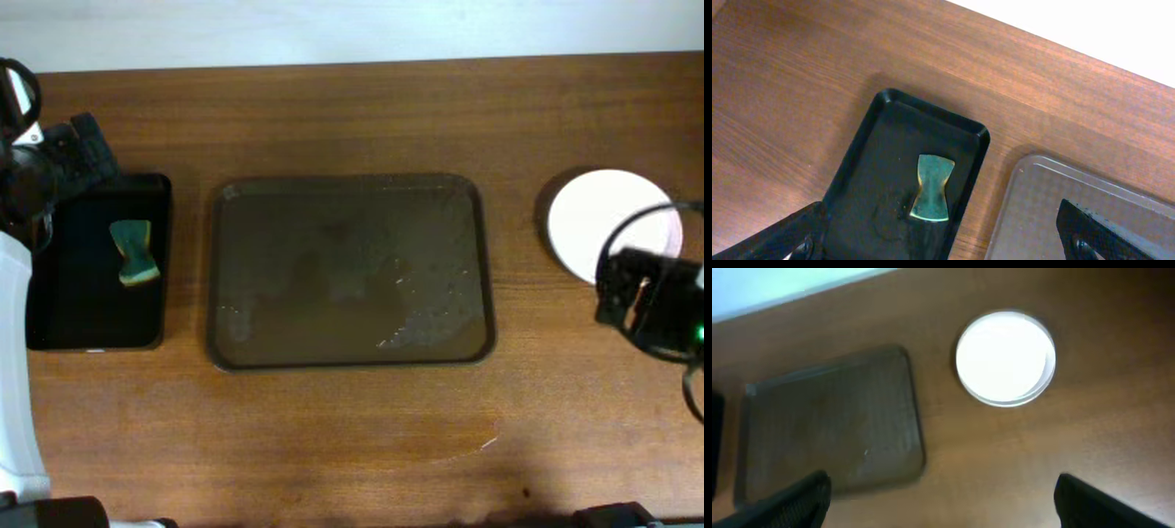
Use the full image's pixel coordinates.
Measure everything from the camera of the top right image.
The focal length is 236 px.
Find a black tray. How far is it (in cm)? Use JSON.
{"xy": [857, 166], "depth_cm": 37.2}
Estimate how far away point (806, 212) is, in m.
0.082
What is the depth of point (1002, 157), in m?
0.392
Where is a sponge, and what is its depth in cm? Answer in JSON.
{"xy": [932, 188], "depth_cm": 34.8}
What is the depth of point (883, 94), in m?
0.372
